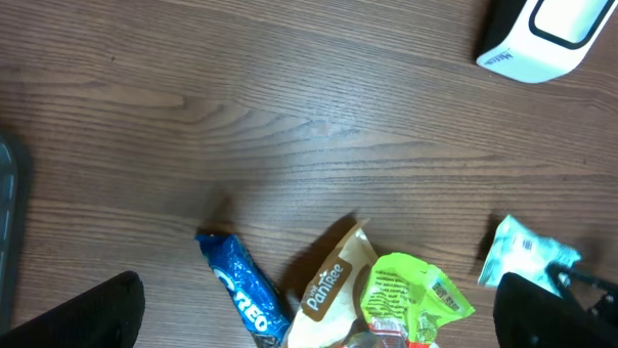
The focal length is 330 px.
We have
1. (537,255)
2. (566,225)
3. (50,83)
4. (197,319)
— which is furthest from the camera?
(566,225)

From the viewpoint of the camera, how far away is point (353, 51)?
1.176 ft

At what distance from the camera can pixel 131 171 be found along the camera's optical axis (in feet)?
1.113

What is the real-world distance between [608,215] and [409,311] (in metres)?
0.344

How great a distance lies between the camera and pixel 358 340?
1.071 ft

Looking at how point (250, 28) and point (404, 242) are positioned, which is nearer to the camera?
point (250, 28)

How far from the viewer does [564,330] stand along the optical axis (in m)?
0.063

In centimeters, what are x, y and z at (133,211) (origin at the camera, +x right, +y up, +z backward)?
(-18.1, -3.9, -34.4)

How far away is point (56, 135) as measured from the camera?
0.325 meters

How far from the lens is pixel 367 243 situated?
385 millimetres

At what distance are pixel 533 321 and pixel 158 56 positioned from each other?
359 mm

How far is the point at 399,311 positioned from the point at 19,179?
38.5 centimetres

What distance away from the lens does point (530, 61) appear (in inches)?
13.32

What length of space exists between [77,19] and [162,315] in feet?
1.017

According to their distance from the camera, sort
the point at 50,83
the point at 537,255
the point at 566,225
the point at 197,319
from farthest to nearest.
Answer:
1. the point at 566,225
2. the point at 537,255
3. the point at 197,319
4. the point at 50,83

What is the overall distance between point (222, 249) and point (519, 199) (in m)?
0.362

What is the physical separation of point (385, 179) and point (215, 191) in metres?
0.189

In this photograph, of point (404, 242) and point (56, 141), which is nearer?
point (56, 141)

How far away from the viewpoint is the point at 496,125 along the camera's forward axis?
1.294 feet

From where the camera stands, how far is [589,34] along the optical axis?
1.054 ft

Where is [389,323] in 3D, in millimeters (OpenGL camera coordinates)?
(74, -137, -302)

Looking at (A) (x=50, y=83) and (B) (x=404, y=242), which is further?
(B) (x=404, y=242)

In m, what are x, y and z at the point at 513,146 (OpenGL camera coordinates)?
(0.251, 0.033, -0.401)
